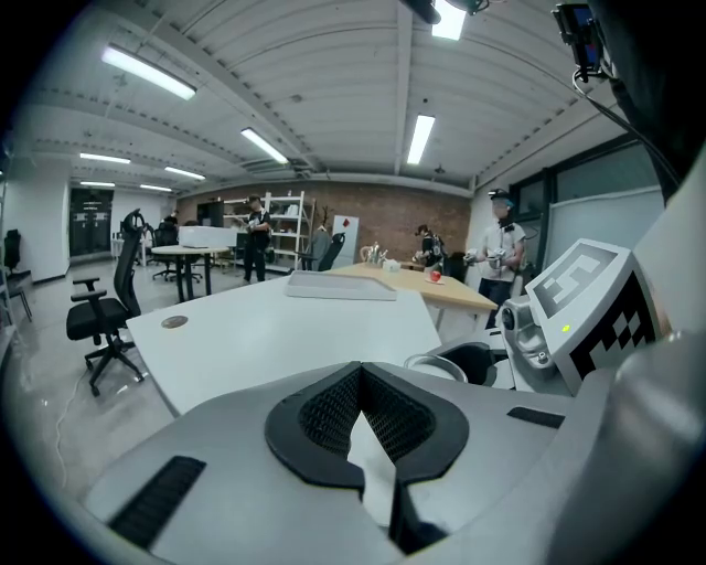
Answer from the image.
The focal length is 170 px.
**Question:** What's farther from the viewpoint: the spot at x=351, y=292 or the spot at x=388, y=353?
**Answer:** spot at x=351, y=292

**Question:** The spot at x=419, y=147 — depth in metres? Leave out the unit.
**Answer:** 1.943

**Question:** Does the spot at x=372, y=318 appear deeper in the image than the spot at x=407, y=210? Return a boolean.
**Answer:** False

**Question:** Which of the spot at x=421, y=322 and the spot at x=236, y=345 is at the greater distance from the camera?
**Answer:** spot at x=421, y=322

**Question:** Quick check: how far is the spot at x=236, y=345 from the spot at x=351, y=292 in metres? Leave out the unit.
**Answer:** 0.343

